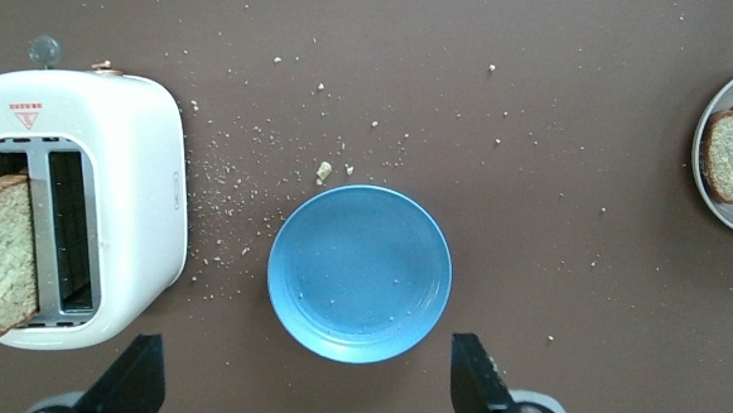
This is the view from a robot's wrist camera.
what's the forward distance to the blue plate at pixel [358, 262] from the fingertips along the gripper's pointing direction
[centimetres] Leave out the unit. 37.0
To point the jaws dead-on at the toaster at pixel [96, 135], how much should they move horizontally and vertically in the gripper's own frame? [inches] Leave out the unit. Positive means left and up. (6.8, 2.4)
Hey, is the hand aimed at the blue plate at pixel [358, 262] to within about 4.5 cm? Nope.
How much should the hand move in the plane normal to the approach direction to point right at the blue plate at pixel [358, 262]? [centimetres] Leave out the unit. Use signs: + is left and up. (-3.1, -8.3)
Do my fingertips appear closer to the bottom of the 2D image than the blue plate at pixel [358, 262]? Yep.
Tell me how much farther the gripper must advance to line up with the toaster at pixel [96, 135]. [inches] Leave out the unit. 8.1
